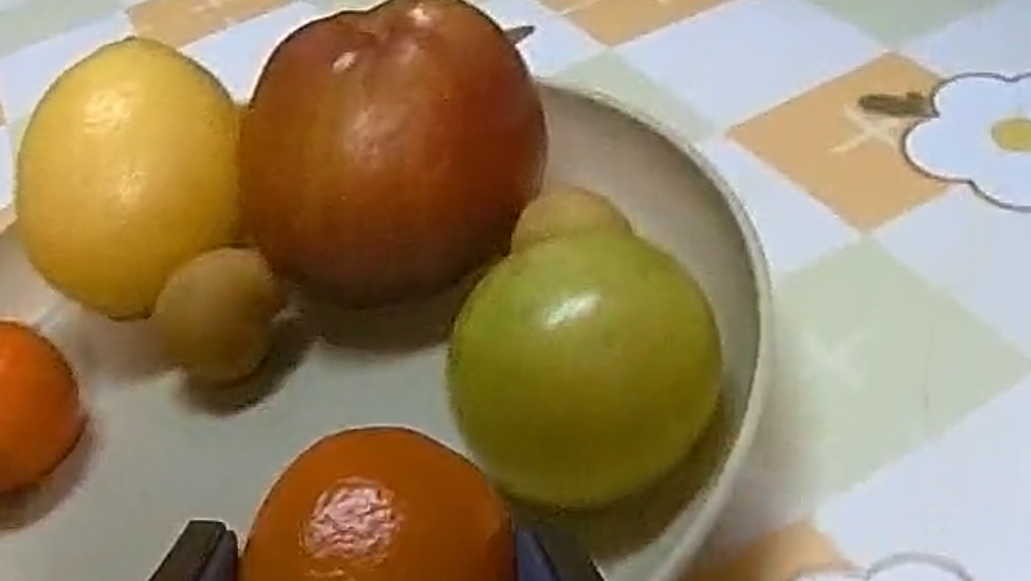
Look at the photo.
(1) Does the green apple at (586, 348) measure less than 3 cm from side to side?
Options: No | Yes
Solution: No
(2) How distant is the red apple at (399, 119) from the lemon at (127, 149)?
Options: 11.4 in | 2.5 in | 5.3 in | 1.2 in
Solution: 2.5 in
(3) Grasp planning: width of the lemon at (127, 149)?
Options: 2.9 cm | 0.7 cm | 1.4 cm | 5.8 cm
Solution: 5.8 cm
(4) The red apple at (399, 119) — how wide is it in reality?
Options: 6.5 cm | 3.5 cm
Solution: 6.5 cm
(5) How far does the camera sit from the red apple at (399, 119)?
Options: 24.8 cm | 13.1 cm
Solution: 24.8 cm
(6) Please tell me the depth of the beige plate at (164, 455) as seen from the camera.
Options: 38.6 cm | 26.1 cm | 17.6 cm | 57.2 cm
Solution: 26.1 cm
